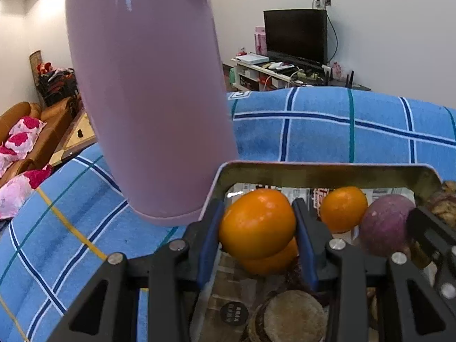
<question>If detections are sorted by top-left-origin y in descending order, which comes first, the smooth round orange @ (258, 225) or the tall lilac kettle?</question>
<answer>the smooth round orange</answer>
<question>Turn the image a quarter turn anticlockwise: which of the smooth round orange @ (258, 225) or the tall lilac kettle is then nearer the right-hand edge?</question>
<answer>the smooth round orange</answer>
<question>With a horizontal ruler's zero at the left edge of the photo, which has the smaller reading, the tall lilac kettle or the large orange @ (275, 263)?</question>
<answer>the tall lilac kettle</answer>
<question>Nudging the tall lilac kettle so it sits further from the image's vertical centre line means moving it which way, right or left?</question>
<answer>left</answer>
